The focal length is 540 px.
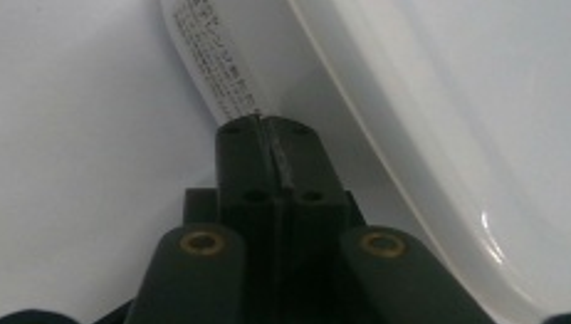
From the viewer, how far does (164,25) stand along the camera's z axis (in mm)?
132

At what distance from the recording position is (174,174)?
127 mm

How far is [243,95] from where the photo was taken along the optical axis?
0.355 ft

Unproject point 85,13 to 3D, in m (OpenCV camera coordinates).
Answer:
(-0.047, -0.035, 0.122)

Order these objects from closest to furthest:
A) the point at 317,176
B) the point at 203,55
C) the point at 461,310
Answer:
the point at 461,310
the point at 317,176
the point at 203,55

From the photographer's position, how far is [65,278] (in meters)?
0.110

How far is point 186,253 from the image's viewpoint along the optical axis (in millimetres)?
75

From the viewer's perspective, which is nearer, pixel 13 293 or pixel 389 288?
pixel 389 288

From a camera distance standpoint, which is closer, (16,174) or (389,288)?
(389,288)

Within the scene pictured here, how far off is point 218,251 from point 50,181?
0.182 ft

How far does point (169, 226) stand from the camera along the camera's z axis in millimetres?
125

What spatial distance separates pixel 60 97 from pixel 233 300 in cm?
7.4

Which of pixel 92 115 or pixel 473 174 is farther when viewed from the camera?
pixel 92 115

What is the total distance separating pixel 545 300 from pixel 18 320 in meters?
0.079

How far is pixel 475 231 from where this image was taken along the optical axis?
8.6 centimetres

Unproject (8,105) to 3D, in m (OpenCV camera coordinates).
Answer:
(-0.060, -0.012, 0.110)

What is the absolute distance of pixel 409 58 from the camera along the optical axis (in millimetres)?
99

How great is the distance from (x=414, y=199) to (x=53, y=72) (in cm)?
8.2

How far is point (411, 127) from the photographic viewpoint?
0.098m

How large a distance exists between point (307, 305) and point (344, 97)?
0.111 feet

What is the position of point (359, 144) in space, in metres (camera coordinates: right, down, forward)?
(0.012, -0.003, 0.093)

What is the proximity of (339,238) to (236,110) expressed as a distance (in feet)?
0.156

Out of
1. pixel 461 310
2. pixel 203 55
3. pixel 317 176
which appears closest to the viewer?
pixel 461 310
